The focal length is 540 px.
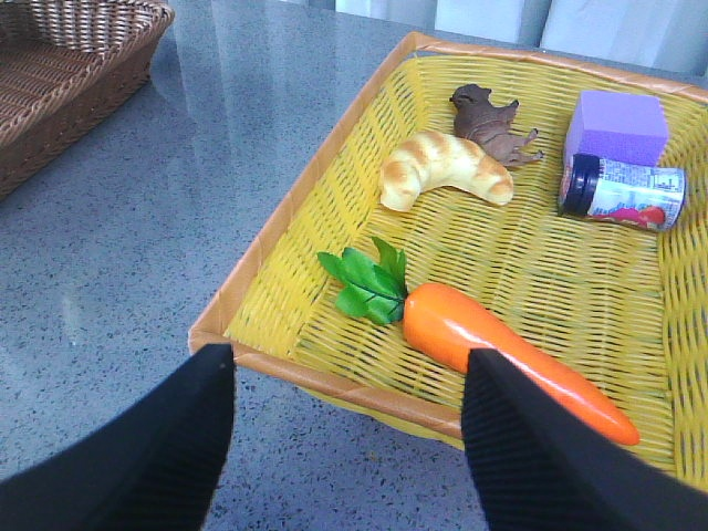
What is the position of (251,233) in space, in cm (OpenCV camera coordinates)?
(-7.6, -1.4, 42.1)

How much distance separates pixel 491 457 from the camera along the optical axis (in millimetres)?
99

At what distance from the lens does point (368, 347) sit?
327mm

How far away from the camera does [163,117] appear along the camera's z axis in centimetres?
52.0

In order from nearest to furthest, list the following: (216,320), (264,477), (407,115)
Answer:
1. (216,320)
2. (264,477)
3. (407,115)

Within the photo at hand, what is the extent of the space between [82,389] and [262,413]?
0.108 metres

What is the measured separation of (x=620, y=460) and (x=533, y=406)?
0.016 m

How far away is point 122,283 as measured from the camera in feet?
1.251

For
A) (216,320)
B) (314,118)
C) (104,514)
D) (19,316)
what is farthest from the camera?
(314,118)

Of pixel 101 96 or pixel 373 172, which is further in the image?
pixel 101 96

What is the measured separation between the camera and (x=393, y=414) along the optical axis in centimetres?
23.3

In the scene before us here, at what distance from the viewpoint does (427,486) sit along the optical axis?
28.8cm

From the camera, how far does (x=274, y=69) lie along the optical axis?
593 mm

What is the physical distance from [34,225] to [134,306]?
0.392 feet

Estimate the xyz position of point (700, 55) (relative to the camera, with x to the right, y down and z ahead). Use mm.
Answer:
(389, -218, 608)

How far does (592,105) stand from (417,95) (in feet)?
0.483

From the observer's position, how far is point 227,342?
10.05 inches

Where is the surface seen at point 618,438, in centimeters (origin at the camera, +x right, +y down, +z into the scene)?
(14.0, 9.7, 28.7)

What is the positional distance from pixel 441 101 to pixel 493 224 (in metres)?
0.150

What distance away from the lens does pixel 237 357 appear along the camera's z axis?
246 millimetres

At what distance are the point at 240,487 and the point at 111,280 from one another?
180mm

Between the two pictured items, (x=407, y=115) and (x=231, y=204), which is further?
(x=407, y=115)

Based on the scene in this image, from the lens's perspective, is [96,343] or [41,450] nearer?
[41,450]
